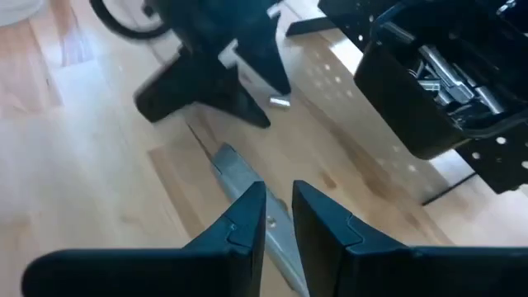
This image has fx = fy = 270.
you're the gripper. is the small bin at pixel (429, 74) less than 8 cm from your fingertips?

no

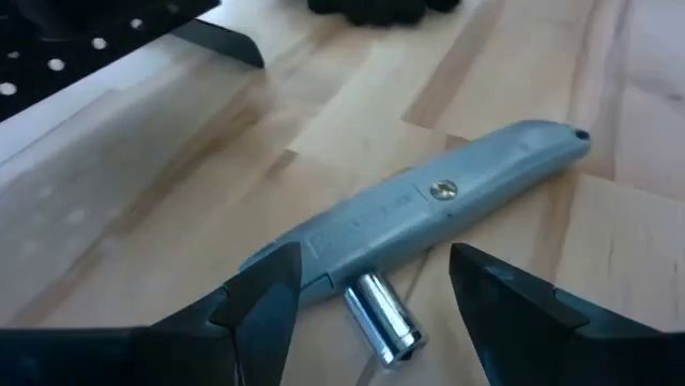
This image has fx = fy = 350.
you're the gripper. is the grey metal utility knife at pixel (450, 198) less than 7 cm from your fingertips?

yes

